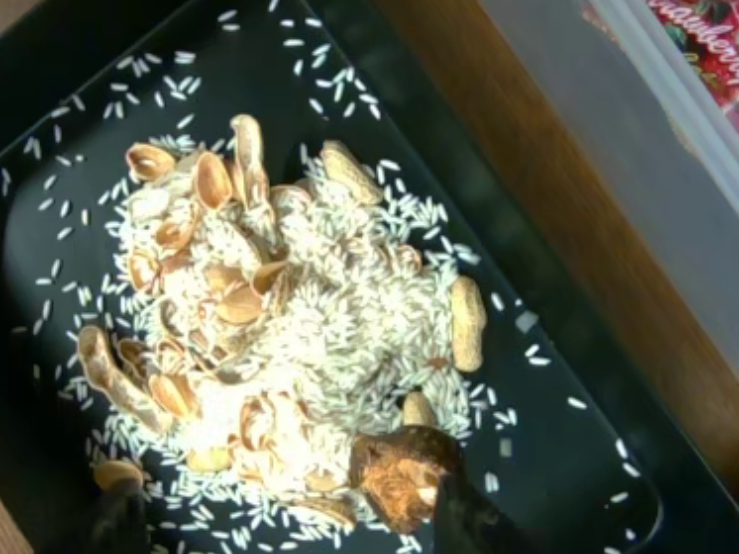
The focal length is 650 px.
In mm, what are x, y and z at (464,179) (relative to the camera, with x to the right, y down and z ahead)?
(32, -34, 226)

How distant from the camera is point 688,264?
0.752 ft

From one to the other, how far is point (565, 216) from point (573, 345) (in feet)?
0.146

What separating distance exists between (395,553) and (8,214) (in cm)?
19.5

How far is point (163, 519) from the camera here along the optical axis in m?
0.235

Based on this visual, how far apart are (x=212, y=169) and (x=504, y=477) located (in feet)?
0.496

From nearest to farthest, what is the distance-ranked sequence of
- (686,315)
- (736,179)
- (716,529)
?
(736,179), (716,529), (686,315)

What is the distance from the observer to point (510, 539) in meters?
0.074

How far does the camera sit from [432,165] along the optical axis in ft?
0.754

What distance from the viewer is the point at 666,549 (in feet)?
0.730

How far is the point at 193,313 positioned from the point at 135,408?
0.143 ft

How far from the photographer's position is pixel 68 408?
0.776 feet

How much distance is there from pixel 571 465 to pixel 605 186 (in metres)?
0.097

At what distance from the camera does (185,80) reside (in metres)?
0.235

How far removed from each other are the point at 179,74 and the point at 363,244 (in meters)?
0.095

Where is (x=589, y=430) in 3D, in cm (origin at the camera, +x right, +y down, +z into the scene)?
(7.5, 5.3, 23.1)

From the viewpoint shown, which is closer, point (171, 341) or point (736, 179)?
point (736, 179)

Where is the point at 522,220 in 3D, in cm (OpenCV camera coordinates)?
(4.6, -1.7, 20.4)

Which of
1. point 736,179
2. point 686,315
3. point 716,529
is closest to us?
point 736,179

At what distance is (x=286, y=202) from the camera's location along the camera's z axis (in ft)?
0.756

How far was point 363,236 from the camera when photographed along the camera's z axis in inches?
9.05

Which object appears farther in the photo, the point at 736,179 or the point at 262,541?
the point at 262,541
